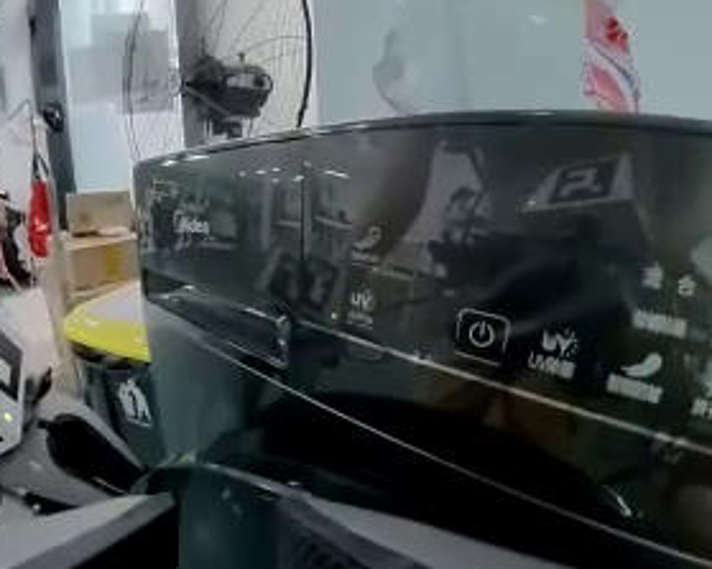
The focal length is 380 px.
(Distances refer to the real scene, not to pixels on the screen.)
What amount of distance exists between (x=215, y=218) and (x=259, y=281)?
52 millimetres

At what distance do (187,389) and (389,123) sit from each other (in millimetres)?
252

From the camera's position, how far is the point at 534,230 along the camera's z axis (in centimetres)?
12.8

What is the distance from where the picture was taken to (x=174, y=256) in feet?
0.856

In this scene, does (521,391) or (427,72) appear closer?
(521,391)

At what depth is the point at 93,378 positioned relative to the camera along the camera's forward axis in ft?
2.175

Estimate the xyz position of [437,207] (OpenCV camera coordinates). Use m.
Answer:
(0.030, -0.027, 0.144)

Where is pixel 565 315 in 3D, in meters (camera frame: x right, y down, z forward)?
(0.068, 0.009, 0.126)

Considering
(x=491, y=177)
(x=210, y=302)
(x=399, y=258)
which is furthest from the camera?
(x=210, y=302)

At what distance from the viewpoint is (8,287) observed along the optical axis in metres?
2.180

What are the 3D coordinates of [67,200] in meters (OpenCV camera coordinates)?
(-1.016, -0.333, 1.124)

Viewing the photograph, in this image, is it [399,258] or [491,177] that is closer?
[491,177]

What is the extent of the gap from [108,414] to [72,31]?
170.4cm

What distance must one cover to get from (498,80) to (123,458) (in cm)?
34.5

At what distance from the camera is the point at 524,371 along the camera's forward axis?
0.136 metres

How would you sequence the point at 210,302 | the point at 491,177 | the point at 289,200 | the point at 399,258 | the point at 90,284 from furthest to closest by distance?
1. the point at 90,284
2. the point at 210,302
3. the point at 289,200
4. the point at 399,258
5. the point at 491,177

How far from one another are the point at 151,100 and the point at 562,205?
6.388 feet

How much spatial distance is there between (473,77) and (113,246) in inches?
48.46

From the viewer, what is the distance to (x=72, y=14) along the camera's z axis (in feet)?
4.028

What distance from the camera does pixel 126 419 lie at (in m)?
0.694

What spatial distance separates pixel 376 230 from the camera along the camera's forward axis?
0.524ft

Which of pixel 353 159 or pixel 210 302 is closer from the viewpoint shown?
pixel 353 159

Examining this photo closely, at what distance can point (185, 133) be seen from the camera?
165.6 centimetres
